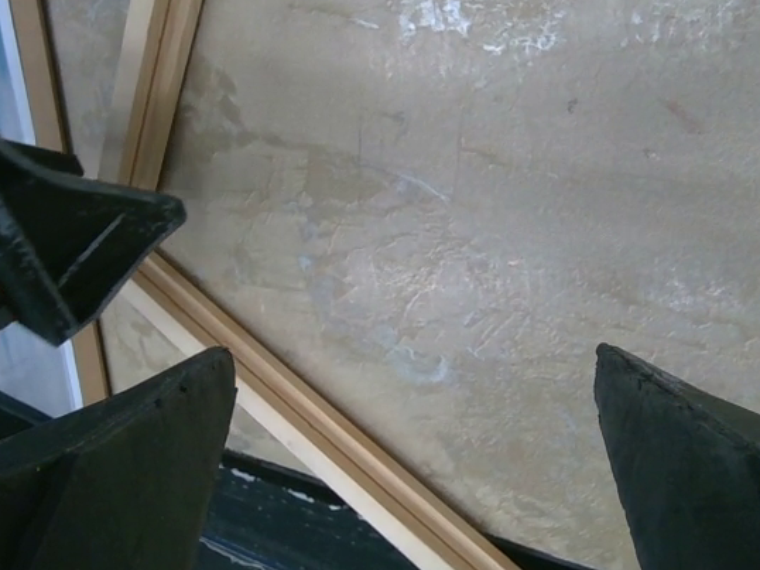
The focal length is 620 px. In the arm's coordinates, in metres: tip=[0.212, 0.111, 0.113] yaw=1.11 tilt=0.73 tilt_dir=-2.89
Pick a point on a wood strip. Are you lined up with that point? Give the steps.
Wood strip: at (435, 538)
Going straight down, the gripper lands at: (547, 258)
Error right in the image ≈ -0.045 m
Error up in the image ≈ -0.145 m
Image right, in the arm's axes = (cos(yaw), sin(yaw)) = (cos(1.11), sin(1.11)) = (0.445, 0.896)
Image up, in the arm's axes = (-sin(yaw), cos(yaw)) = (-0.896, 0.445)
Move = error right × image right + error up × image up = -0.045 × (0.445, 0.896) + (-0.145) × (-0.896, 0.445) = (0.110, -0.105) m
Goal = tip + move = (0.212, 0.111) + (0.110, -0.105) = (0.322, 0.006) m
Distance to move = √(0.110² + (-0.105)²) = 0.152 m
Lined up (within 0.02 m)? 0.152 ≥ 0.02, so no
